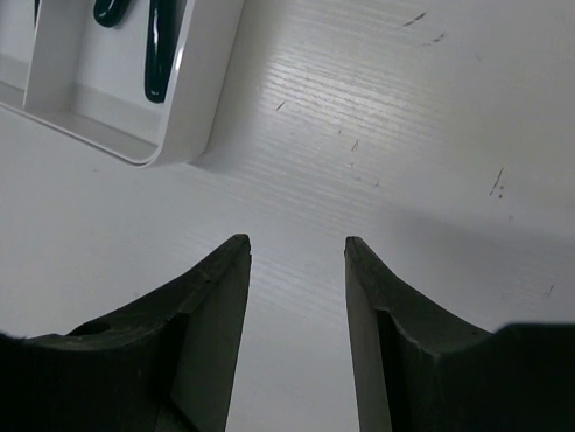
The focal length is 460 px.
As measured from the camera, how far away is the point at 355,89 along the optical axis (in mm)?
228

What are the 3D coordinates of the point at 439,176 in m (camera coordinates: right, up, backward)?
(0.074, 0.019, -0.218)

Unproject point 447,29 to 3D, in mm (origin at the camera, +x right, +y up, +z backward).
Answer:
(75, 87, -205)

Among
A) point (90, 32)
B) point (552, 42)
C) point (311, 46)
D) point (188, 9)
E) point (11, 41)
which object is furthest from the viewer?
point (11, 41)

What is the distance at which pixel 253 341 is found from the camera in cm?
28.0

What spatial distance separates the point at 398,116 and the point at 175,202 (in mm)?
145

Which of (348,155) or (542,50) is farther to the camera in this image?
(348,155)

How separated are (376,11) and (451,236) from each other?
0.383 ft

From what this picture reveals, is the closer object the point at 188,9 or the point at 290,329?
the point at 188,9

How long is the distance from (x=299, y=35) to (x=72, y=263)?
0.225 meters

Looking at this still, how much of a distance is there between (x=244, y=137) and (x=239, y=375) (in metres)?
0.145

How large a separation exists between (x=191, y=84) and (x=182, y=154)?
4.0 cm

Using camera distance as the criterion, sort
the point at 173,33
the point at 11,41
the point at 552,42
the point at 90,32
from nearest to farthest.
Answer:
the point at 552,42 < the point at 173,33 < the point at 90,32 < the point at 11,41

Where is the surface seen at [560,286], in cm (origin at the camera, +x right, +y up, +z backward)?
(12.5, -3.3, -20.4)

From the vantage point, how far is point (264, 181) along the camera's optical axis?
0.848 feet

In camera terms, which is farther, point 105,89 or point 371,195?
point 105,89

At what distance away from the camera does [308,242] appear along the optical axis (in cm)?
25.3

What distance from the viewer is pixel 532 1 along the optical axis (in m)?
0.188

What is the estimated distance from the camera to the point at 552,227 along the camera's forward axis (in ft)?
0.661

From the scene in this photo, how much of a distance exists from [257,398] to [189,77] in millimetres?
192

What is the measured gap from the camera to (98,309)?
330mm

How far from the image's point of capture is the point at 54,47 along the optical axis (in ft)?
0.909

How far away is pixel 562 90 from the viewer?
190mm
